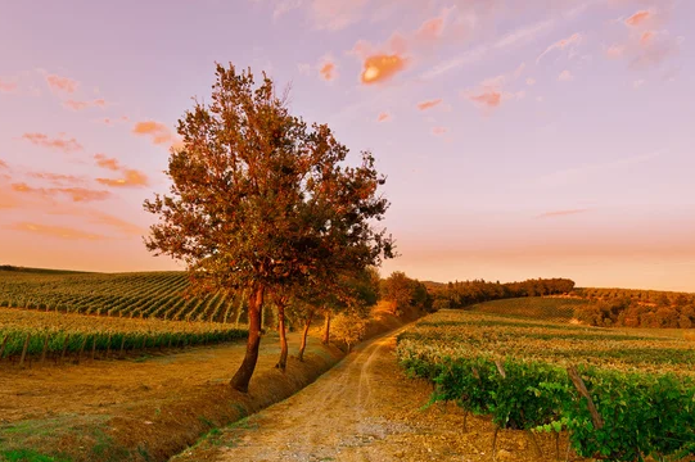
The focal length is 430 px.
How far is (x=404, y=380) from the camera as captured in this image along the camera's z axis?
117 ft

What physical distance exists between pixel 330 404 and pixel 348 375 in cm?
1444

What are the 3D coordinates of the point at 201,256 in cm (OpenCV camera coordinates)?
(-692, 118, 2005)

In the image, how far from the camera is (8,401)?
17.9m

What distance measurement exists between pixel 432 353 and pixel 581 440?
16.0m

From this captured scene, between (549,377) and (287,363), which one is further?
(287,363)

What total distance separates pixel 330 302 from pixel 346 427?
27343 millimetres

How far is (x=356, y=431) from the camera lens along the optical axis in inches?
641

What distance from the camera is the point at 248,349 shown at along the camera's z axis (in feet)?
69.6

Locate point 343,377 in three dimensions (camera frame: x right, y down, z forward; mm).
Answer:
(-346, 11939, 35021)

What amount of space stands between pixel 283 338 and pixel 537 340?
27679 mm

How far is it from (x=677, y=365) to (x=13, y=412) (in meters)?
36.8

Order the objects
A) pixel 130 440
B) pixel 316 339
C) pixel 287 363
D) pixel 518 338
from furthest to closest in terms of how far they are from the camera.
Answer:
pixel 316 339
pixel 518 338
pixel 287 363
pixel 130 440

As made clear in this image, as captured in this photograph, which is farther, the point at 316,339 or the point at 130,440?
the point at 316,339

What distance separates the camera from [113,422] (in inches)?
496

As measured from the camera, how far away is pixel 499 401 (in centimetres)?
1518

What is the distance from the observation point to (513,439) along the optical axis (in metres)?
16.2

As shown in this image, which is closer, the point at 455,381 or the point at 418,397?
the point at 455,381

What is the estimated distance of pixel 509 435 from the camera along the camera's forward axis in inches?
665

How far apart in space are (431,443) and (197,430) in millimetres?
8147

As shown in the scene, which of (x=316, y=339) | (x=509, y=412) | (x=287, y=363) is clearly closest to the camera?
(x=509, y=412)

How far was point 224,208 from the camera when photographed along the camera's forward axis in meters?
18.9

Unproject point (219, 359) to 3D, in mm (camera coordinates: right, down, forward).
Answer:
(-12452, 12476, 41303)
